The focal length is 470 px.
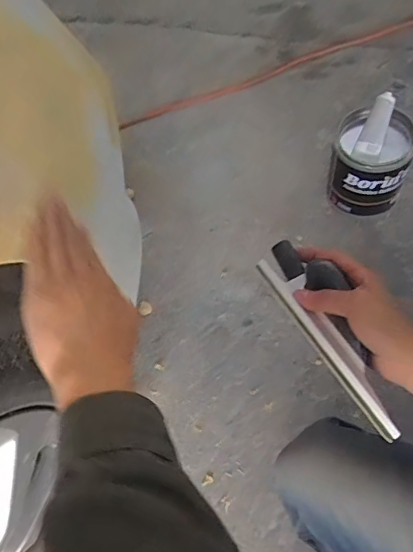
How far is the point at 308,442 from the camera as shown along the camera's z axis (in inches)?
21.52

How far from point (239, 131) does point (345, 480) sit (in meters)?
0.94

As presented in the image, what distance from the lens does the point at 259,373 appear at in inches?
33.61

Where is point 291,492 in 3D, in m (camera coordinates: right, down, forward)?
(0.098, 0.249, 0.524)

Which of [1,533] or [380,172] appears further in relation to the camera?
[380,172]

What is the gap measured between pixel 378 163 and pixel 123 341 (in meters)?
0.69

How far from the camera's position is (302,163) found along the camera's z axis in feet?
3.90

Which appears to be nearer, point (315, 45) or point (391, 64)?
point (391, 64)

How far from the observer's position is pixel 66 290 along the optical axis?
37.0 cm

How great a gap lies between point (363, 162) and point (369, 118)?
105mm

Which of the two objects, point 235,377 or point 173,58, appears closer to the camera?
point 235,377

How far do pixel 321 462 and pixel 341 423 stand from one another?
6.6cm

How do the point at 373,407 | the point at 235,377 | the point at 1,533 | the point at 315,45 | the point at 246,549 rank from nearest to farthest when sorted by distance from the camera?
the point at 373,407
the point at 1,533
the point at 246,549
the point at 235,377
the point at 315,45

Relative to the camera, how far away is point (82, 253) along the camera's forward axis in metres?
0.42

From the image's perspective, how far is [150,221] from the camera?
44.04 inches

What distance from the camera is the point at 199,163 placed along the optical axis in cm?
126.5

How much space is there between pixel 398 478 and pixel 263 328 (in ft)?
1.43

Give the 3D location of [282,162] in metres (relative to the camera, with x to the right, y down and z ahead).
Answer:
(0.190, -0.279, 1.217)

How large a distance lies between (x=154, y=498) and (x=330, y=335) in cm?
24.5

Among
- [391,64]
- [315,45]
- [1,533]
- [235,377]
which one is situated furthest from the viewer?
[315,45]

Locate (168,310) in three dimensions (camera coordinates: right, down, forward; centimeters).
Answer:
(-7.7, 7.1, 95.8)

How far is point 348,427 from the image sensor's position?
1.829ft

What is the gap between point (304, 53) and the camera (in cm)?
133.1
